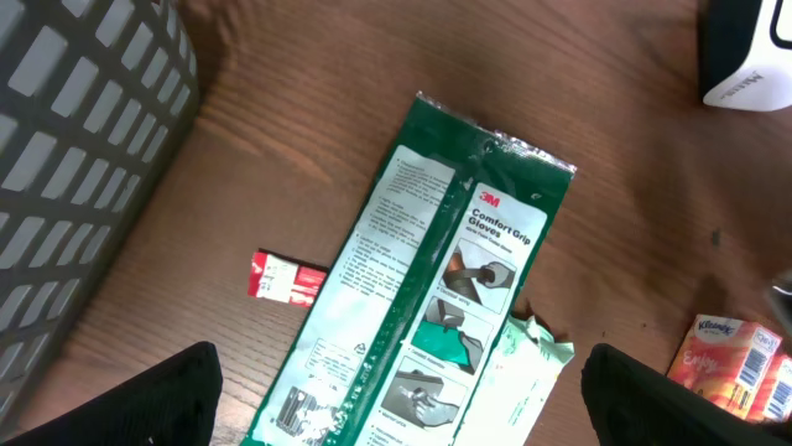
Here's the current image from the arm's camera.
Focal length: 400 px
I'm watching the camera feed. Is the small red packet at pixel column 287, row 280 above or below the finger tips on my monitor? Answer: above
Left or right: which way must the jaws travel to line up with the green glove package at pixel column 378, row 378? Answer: left
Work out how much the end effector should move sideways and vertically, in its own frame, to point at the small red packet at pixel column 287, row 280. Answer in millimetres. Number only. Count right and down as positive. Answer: (-84, 100)
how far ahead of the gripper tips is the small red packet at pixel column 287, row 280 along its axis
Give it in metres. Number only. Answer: 0.183
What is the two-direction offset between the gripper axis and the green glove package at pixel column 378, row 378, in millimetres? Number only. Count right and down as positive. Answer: (-14, 151)
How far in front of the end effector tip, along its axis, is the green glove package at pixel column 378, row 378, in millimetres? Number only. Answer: 136
